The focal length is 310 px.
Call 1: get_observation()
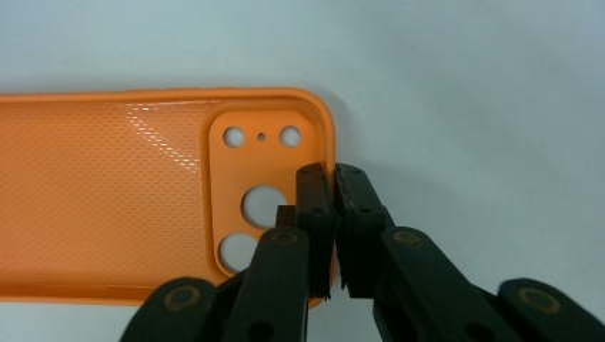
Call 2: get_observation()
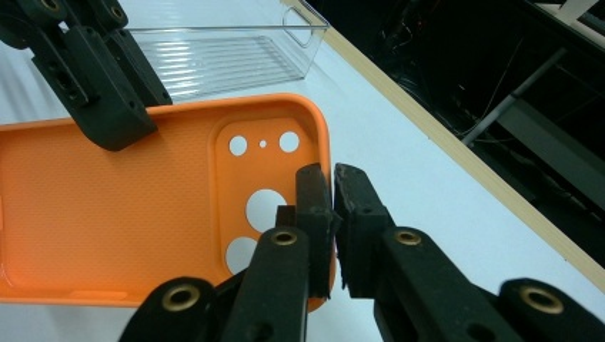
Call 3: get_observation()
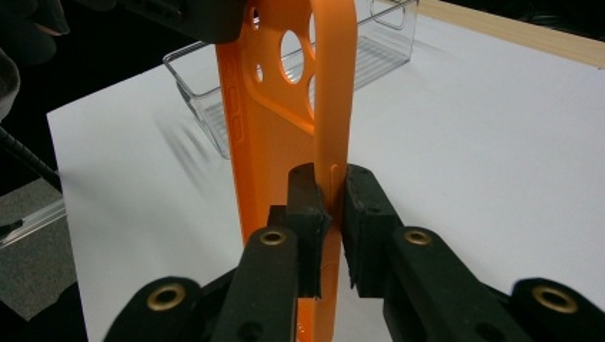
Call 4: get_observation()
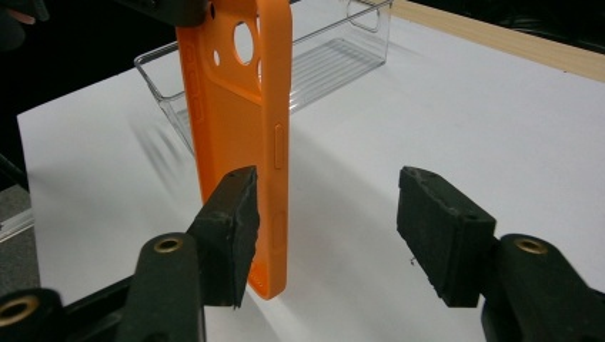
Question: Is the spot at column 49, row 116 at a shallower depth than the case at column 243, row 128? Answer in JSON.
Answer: {"estimate": false}

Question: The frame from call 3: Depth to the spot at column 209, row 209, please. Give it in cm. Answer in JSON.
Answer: {"estimate_cm": 26.0}

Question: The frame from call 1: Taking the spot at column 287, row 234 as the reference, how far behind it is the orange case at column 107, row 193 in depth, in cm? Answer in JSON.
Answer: {"estimate_cm": 4.8}

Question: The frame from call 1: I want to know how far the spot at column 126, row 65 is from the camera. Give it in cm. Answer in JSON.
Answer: {"estimate_cm": 11.2}

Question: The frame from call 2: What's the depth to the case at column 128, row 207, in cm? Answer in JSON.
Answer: {"estimate_cm": 12.0}

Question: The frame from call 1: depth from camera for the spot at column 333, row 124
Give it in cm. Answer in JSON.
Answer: {"estimate_cm": 8.4}

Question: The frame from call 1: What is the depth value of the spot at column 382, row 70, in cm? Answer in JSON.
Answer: {"estimate_cm": 10.8}

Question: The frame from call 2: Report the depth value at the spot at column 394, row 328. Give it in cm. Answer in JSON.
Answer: {"estimate_cm": 6.5}

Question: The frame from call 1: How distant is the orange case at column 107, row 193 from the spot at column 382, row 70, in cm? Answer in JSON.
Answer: {"estimate_cm": 11.1}

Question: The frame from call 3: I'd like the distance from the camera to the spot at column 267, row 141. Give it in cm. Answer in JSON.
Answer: {"estimate_cm": 11.9}

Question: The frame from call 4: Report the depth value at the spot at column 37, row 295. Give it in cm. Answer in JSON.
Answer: {"estimate_cm": 5.2}

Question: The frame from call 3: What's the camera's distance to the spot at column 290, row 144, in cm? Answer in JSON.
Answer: {"estimate_cm": 10.0}

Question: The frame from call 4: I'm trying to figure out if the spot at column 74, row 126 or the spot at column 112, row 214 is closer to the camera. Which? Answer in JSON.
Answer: {"estimate": "spot at column 112, row 214"}

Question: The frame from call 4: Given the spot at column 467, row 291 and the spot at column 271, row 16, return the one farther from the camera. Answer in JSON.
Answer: {"estimate": "spot at column 271, row 16"}

